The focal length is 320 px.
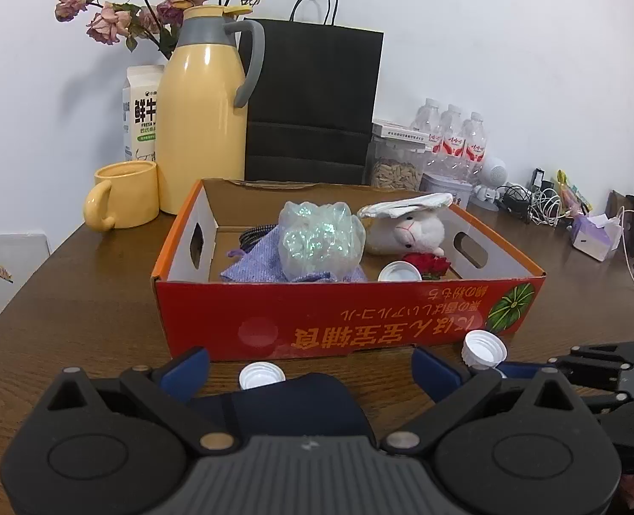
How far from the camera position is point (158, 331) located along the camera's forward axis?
0.755 ft

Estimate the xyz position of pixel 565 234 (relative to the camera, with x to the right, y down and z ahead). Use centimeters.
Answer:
(66.7, -6.9, 66.2)

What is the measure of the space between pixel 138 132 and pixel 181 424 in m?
0.513

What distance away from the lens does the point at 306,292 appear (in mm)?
190

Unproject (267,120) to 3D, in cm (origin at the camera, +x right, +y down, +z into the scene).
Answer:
(-8.6, -24.6, 52.7)

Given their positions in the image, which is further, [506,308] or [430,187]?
[430,187]

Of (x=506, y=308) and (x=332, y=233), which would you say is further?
(x=506, y=308)

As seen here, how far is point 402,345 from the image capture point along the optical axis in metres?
0.244

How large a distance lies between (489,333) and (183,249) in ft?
0.888

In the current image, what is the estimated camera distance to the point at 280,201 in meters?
0.396

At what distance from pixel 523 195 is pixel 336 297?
2.447 feet

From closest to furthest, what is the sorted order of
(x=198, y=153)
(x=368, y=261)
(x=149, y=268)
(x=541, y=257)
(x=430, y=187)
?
1. (x=149, y=268)
2. (x=368, y=261)
3. (x=198, y=153)
4. (x=541, y=257)
5. (x=430, y=187)

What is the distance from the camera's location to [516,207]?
70.5 centimetres

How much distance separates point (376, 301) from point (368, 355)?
0.056 m

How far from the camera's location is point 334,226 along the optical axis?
8.00 inches

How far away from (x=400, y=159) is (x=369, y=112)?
4.28 inches

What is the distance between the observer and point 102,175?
374mm

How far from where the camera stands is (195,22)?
326 mm

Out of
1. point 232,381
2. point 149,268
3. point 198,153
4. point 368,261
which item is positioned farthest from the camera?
point 198,153

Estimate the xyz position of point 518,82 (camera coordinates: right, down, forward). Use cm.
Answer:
(53.3, -46.8, 62.0)

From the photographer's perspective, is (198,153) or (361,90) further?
(361,90)

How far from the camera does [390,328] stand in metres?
0.224

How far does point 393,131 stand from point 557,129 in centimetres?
62.8
